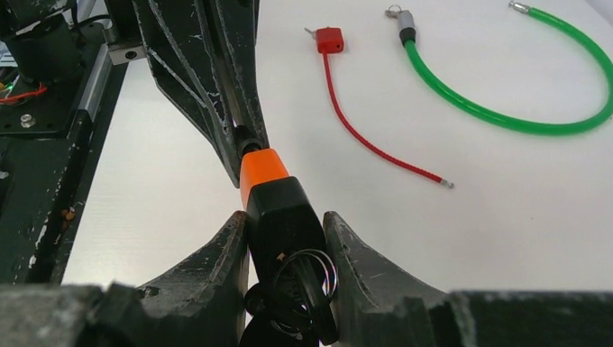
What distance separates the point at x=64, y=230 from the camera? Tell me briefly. Somewhere near 32.5 centimetres.
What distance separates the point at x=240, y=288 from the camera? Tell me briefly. Somewhere near 11.2 centimetres.
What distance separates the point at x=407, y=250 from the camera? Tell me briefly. Somewhere near 33.6 centimetres.
